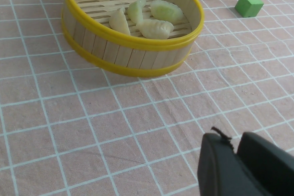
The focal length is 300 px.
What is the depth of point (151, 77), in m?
0.457
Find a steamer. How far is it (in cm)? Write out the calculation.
Location: (125, 53)
Opposite edges: (63, 5), (200, 33)
Span in the image = √((200 − 63)² + (33 − 5)²) = 140 px
Physical span ≈ 20.1 cm
Depth = focal length × physical span / span in the image = 300 × 20.1 / 140 = 43.1 cm
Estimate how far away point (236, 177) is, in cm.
8.7
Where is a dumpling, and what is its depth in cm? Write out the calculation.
Location: (154, 28)
Opposite edges: (137, 28), (172, 30)
Span in the image = √((172 − 137)² + (30 − 28)²) = 35 px
Physical span ≈ 5.3 cm
Depth = focal length × physical span / span in the image = 300 × 5.3 / 35 = 45.4 cm
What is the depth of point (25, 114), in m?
0.357
